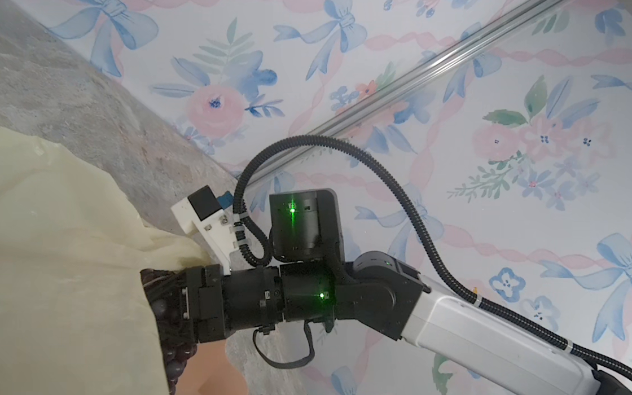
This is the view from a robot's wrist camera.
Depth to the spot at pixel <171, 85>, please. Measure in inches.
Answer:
28.3 inches
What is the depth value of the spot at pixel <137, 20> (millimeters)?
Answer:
602 millimeters
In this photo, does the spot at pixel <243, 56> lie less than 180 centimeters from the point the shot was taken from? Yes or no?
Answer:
yes
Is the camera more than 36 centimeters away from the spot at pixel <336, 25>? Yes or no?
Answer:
yes
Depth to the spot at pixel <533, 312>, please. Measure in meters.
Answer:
0.721 meters
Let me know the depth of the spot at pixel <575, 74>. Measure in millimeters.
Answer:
846 millimeters
